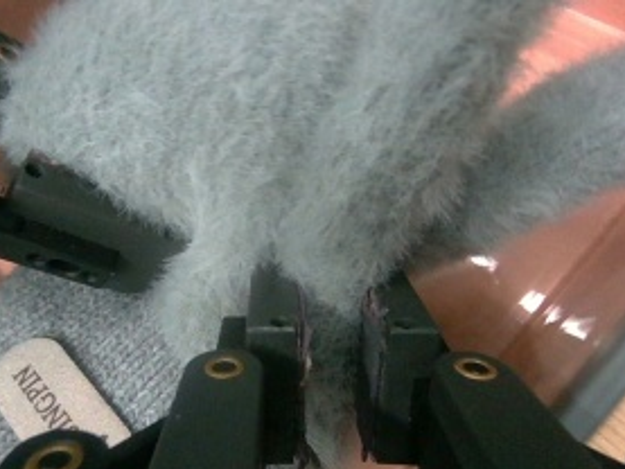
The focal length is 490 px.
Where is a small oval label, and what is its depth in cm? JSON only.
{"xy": [53, 397], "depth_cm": 10.8}
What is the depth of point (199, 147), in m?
0.098
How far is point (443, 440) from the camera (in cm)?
6.6
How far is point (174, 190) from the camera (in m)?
0.101
